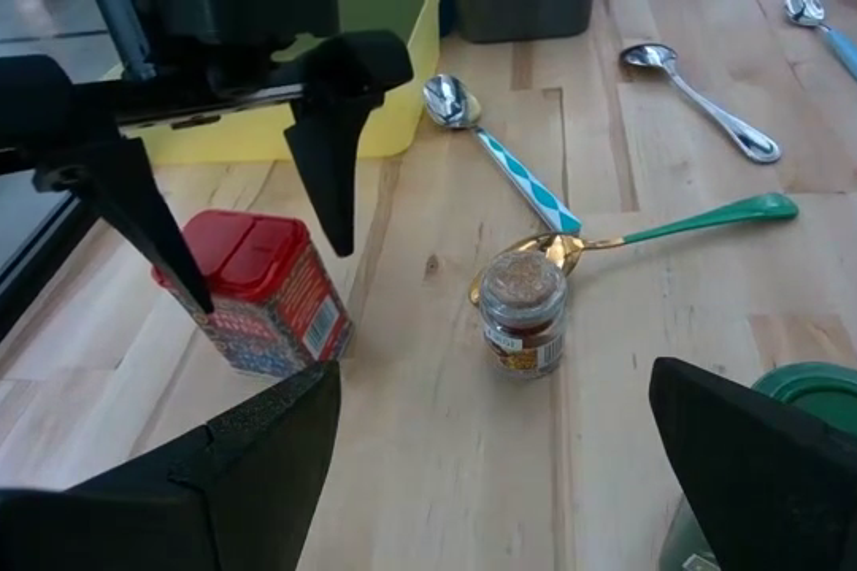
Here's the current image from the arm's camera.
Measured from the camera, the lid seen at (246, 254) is 22 centimeters away.
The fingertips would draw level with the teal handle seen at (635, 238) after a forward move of 19 centimeters.
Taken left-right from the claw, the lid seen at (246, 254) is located 10 centimeters left.
